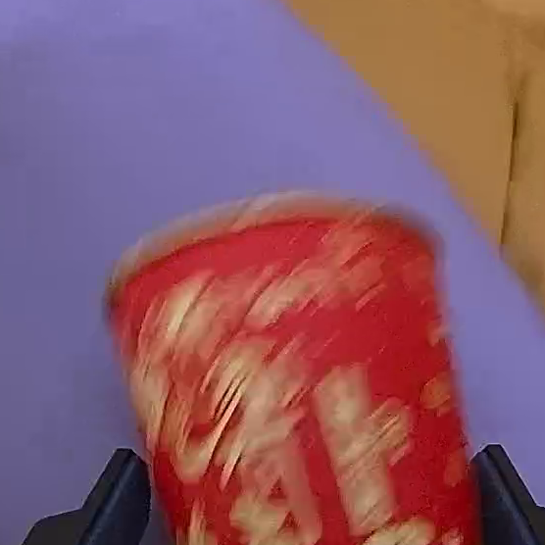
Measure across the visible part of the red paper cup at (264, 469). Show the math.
Real size: about 5.3 cm
Opposite edges: (158, 498), (462, 418)
Size in pixels = sqrt((462 - 158)^2 + (498 - 418)^2) = 314 px
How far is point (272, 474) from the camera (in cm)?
8.5
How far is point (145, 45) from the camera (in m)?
0.219
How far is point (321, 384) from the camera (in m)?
0.088
